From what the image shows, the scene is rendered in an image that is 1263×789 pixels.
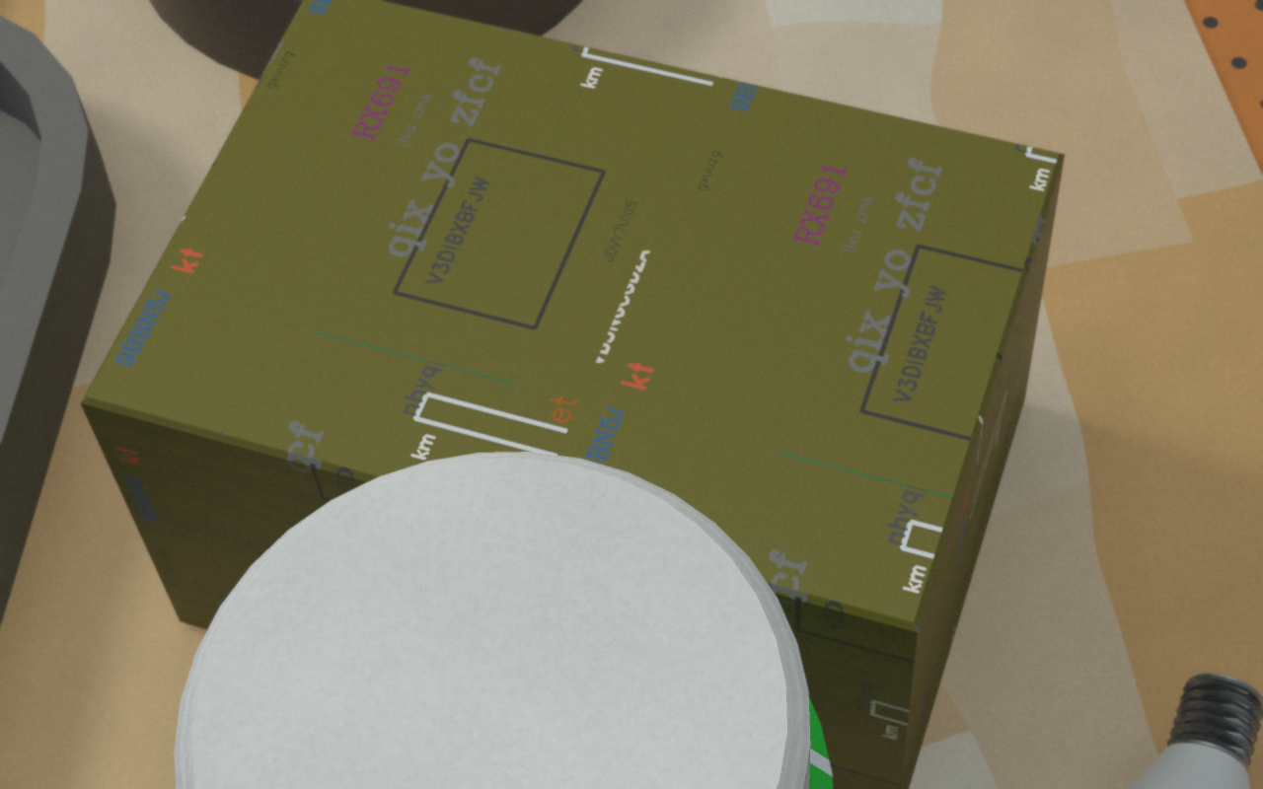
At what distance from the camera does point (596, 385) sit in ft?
1.010

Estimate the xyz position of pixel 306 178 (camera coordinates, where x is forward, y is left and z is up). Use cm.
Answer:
(33.0, 4.6, 3.1)

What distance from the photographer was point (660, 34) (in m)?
0.427

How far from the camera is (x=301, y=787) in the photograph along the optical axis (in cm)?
20.1

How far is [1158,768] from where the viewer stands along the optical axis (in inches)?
12.78

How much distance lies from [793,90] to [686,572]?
220 millimetres

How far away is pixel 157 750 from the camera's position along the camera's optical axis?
35.3 cm

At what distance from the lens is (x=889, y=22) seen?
42.6 centimetres

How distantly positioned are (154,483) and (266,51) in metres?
0.119

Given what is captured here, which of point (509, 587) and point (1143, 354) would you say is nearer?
point (509, 587)

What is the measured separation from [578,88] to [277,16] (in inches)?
3.64

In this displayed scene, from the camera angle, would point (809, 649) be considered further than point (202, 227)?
No

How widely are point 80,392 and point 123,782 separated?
0.073 meters

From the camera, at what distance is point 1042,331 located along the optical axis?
0.386 meters

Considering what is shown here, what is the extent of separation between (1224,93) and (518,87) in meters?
0.143

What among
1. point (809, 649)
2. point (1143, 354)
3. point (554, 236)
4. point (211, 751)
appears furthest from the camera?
point (1143, 354)

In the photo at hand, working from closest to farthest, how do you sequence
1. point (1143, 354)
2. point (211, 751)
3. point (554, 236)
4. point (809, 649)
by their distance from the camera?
point (211, 751) → point (809, 649) → point (554, 236) → point (1143, 354)

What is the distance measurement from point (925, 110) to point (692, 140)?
0.313ft

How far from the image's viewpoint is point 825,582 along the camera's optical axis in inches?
11.41

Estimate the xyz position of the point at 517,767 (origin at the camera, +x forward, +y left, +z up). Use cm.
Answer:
(20.1, 1.0, -3.2)

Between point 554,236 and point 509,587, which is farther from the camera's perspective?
point 554,236

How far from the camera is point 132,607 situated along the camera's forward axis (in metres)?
0.367

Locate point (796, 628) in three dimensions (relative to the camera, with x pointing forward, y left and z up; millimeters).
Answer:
(296, -21, -30)
